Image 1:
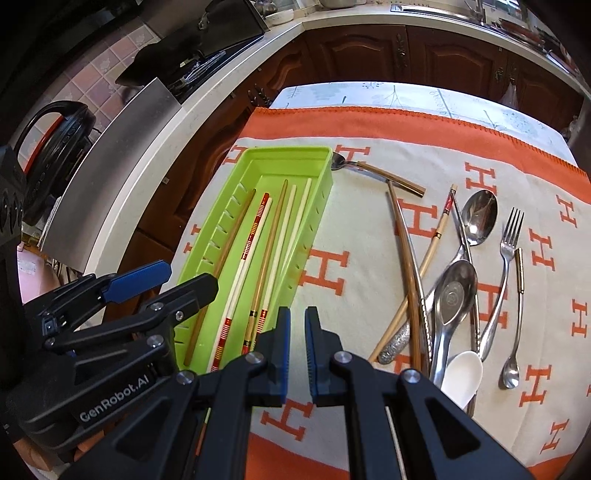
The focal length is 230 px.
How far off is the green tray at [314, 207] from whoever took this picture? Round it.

Looking through the camera, the green tray at [314, 207] is about 22 centimeters away.

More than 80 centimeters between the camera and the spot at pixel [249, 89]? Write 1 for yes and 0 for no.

0

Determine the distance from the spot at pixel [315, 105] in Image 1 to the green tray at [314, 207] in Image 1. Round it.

The spot at pixel [315, 105] in Image 1 and the green tray at [314, 207] in Image 1 sit about 26 centimeters from each other.

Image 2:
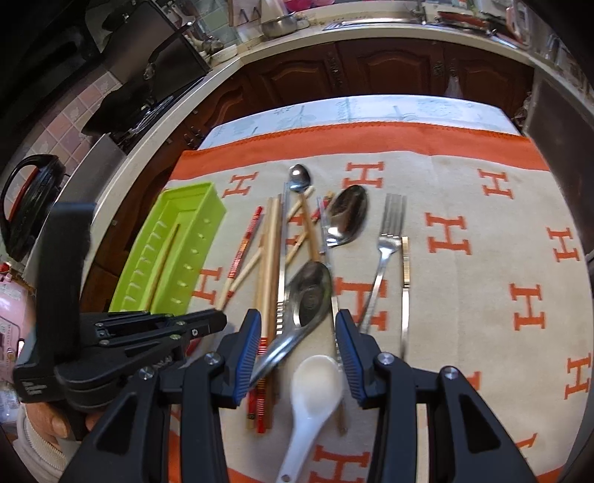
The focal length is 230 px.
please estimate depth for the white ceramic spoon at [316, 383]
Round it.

The distance between the camera and the white ceramic spoon at [316, 383] comes out to 16 centimeters.

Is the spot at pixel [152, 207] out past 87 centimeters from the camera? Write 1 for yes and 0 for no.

0

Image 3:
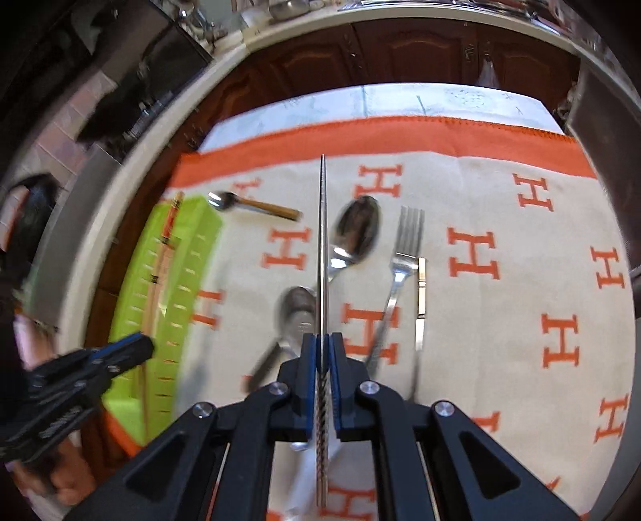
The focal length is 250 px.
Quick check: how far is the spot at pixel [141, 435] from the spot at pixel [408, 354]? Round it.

The actual distance between the spot at pixel [141, 435] and the spot at pixel [408, 354] is close to 29 centimeters.

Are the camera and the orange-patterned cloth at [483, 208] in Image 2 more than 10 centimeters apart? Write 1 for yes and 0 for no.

1

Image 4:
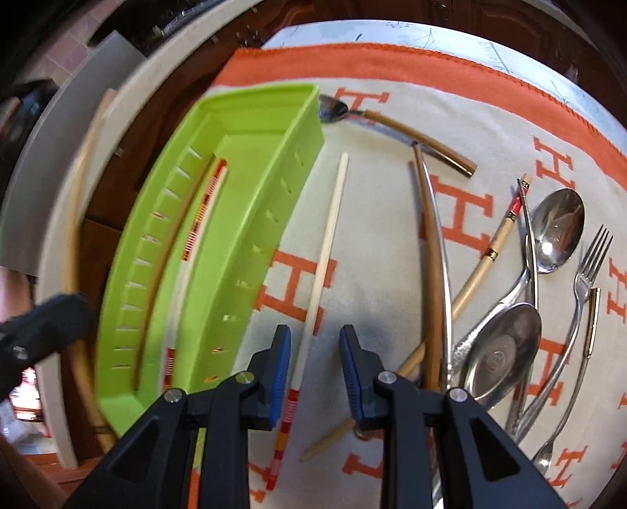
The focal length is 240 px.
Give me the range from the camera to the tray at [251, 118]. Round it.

The camera depth at the tray at [251, 118] is 16 centimeters.

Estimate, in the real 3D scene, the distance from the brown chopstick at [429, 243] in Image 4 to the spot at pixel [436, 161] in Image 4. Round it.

Measured point to point, the brown chopstick at [429, 243] in Image 4 and the spot at pixel [436, 161] in Image 4 are 6 centimeters apart.

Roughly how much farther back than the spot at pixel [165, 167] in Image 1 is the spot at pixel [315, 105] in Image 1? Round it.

Subtracting the depth of the spot at pixel [165, 167] in Image 1 from that of the spot at pixel [315, 105] in Image 1 gives 5 centimeters.

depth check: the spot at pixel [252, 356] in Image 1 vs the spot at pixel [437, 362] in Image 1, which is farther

Of the spot at pixel [252, 356] in Image 1 and the spot at pixel [437, 362] in Image 1, the one farther from the camera is the spot at pixel [437, 362] in Image 1.

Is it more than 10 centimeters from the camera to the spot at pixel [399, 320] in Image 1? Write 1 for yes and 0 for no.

1

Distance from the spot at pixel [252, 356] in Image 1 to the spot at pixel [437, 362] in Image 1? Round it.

The real-world distance between the spot at pixel [437, 362] in Image 1 and the spot at pixel [252, 356] in Image 1 is approximately 16 centimeters.

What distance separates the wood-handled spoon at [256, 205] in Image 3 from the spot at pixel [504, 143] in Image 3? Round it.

As the crow flies, the wood-handled spoon at [256, 205] in Image 3 to the spot at pixel [504, 143] in Image 3 is 31 centimeters.

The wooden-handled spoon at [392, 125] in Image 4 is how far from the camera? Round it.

The distance between the lens and the wooden-handled spoon at [392, 125] in Image 4 is 14 centimeters.

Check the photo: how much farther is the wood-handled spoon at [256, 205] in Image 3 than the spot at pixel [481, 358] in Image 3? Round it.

The wood-handled spoon at [256, 205] in Image 3 sits deeper in the scene than the spot at pixel [481, 358] in Image 3, by 12 centimeters.

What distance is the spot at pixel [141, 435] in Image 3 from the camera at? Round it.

The spot at pixel [141, 435] in Image 3 lies at roughly 17 centimeters from the camera.

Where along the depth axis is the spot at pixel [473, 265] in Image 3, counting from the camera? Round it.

The depth of the spot at pixel [473, 265] in Image 3 is 18 centimeters.

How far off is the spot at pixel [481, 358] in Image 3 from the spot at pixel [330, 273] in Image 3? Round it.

The distance separating the spot at pixel [330, 273] in Image 3 and the spot at pixel [481, 358] in Image 3 is roughly 15 centimeters.

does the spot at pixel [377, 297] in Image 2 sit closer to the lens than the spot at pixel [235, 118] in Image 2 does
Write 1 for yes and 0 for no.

1

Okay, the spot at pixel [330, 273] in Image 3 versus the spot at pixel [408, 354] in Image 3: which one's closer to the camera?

In the depth comparison of the spot at pixel [330, 273] in Image 3 and the spot at pixel [408, 354] in Image 3, the closer one is the spot at pixel [408, 354] in Image 3.

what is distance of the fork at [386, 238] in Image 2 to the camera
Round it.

Looking through the camera, the fork at [386, 238] in Image 2 is about 20 centimeters away.

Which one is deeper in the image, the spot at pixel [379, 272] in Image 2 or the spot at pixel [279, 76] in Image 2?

Of the spot at pixel [279, 76] in Image 2 and the spot at pixel [379, 272] in Image 2, the more remote from the camera is the spot at pixel [279, 76] in Image 2.

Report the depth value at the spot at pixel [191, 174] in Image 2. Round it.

The spot at pixel [191, 174] in Image 2 sits 38 centimeters from the camera.

